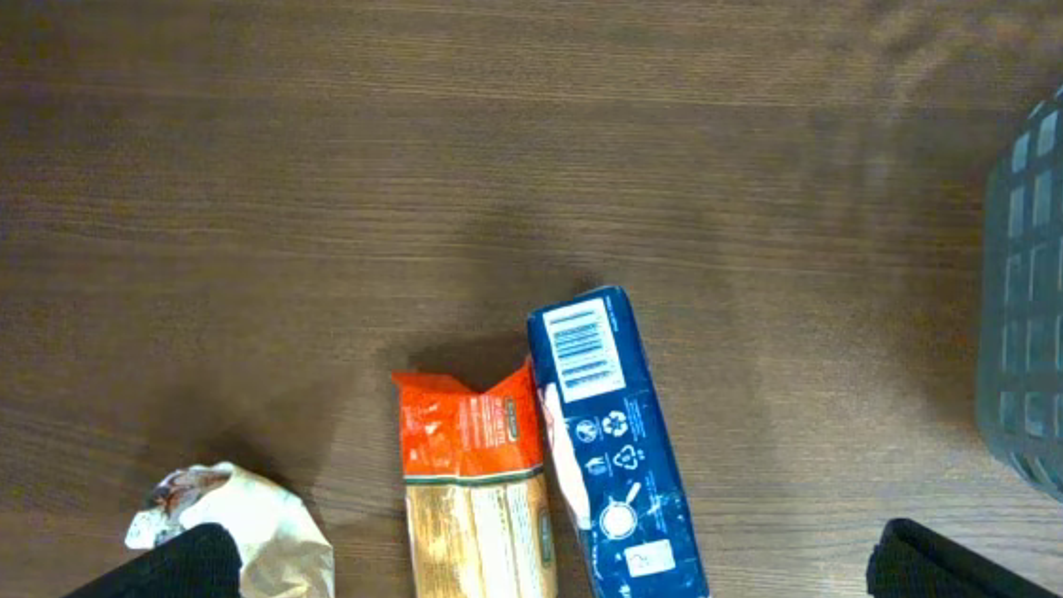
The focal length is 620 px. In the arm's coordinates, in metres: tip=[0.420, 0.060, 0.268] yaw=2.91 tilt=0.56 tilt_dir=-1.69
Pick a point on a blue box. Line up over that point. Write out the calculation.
Blue box: pixel (608, 439)
Going straight down, the gripper lands at: (602, 451)
Offset right in the image ~ 0.003 m
Offset up in the image ~ 0.006 m
Image right, in the arm's axes = (cos(yaw), sin(yaw)) = (cos(2.91), sin(2.91)) = (-0.973, 0.230)
Image up, in the arm's axes = (-sin(yaw), cos(yaw)) = (-0.230, -0.973)
Move = offset right * image right + offset up * image up = 0.003 * (-0.973, 0.230) + 0.006 * (-0.230, -0.973) = (-0.004, -0.005) m
Goal = tip + move = (0.420, 0.060) + (-0.004, -0.005) = (0.416, 0.055) m
Distance to move = sqrt((-0.004)**2 + (-0.005)**2) = 0.006 m
Lined up to begin with (within 0.02 m)? 0.006 < 0.02, so yes
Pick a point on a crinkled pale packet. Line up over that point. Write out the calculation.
Crinkled pale packet: pixel (226, 496)
Going straight down, the gripper lands at: (602, 451)
Offset right in the image ~ -0.202 m
Offset up in the image ~ -0.029 m
Image right, in the arm's axes = (cos(yaw), sin(yaw)) = (cos(2.91), sin(2.91)) = (-0.973, 0.230)
Image up, in the arm's axes = (-sin(yaw), cos(yaw)) = (-0.230, -0.973)
Move = offset right * image right + offset up * image up = -0.202 * (-0.973, 0.230) + (-0.029) * (-0.230, -0.973) = (0.203, -0.018) m
Goal = tip + move = (0.420, 0.060) + (0.203, -0.018) = (0.623, 0.042) m
Distance to move = sqrt(0.203**2 + (-0.018)**2) = 0.204 m
Lined up to begin with (within 0.02 m)? 0.204 >= 0.02, so no
